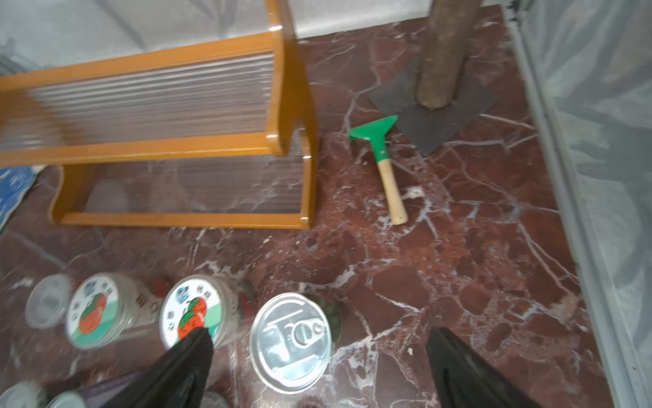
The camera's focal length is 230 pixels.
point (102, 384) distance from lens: 12 inches
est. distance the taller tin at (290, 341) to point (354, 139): 12 inches
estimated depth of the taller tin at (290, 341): 8 inches
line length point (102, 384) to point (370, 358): 14 inches
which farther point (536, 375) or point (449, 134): Point (449, 134)
